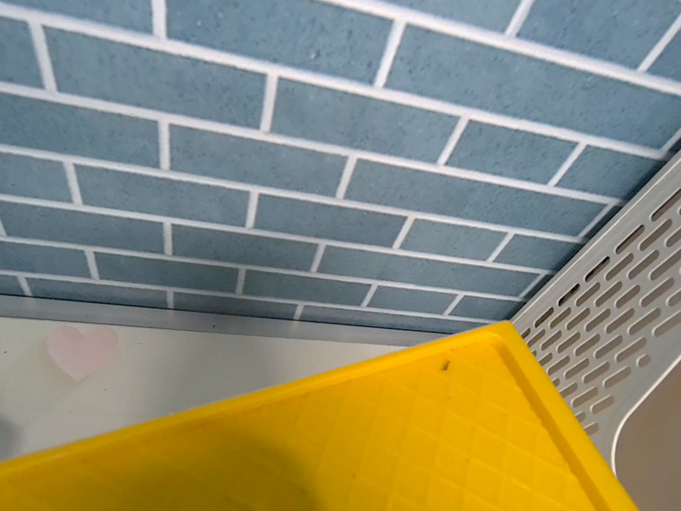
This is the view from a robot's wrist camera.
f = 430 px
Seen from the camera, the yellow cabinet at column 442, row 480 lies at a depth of 11.2cm.
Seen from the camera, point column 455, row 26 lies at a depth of 25.2cm.
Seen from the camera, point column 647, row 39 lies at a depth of 27.0cm.
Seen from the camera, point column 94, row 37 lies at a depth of 23.2cm.
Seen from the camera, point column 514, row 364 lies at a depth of 14.3cm.
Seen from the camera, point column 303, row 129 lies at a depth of 28.5cm.
